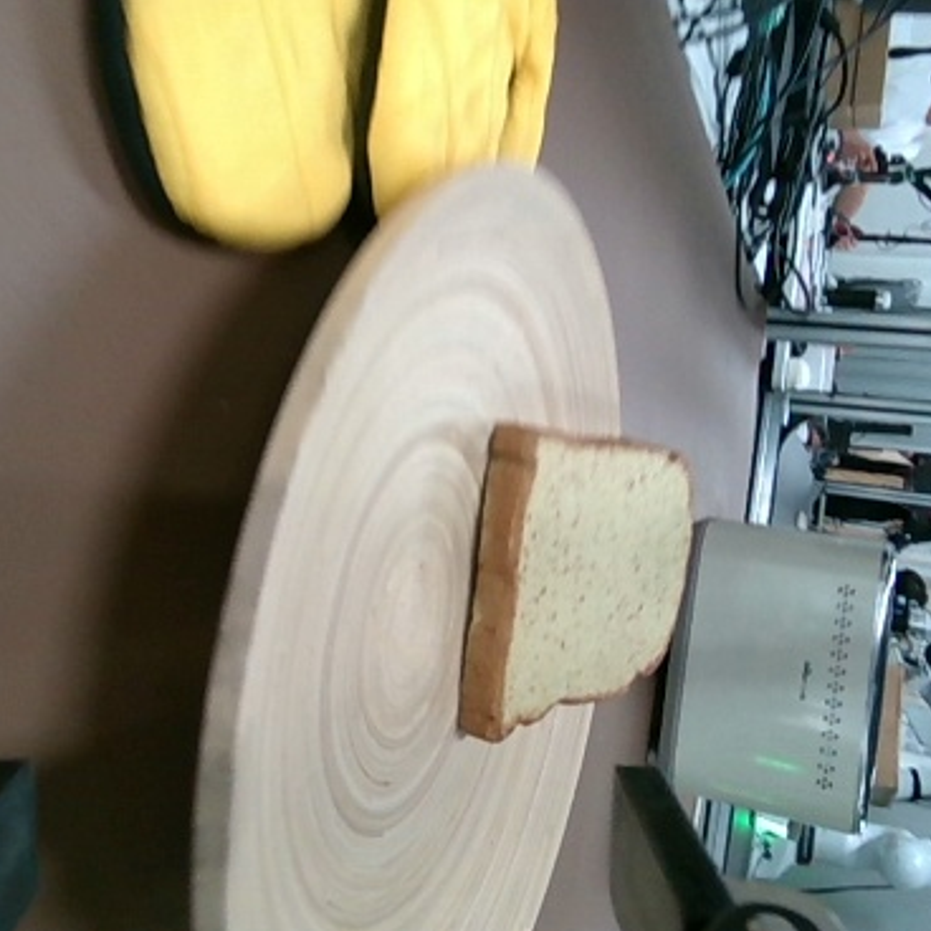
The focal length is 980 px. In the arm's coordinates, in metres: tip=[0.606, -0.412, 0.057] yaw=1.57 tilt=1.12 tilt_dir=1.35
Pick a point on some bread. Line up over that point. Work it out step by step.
Bread: pixel (573, 583)
Going straight down, the gripper lands at: (252, 760)
Offset right in the picture ≈ 0.194 m
Offset up in the picture ≈ -0.052 m (measured in the arm's xy plane; from this camera angle, the point appears above the landing spot)
Picture right, in the arm's axes = (cos(yaw), sin(yaw)) = (cos(1.57), sin(1.57)) = (0.001, 1.000)
Picture up, in the arm's axes = (-sin(yaw), cos(yaw)) = (-1.000, 0.001)
Move = offset right × picture right + offset up × picture up = 0.194 × (0.001, 1.000) + (-0.052) × (-1.000, 0.001) = (0.052, 0.194) m
New position = tip + move = (0.606, -0.412) + (0.052, 0.194) = (0.658, -0.218) m
Distance to move = √(0.052² + 0.194²) = 0.201 m
Lined up already (within 0.02 m)? 0.201 ≥ 0.02, so no
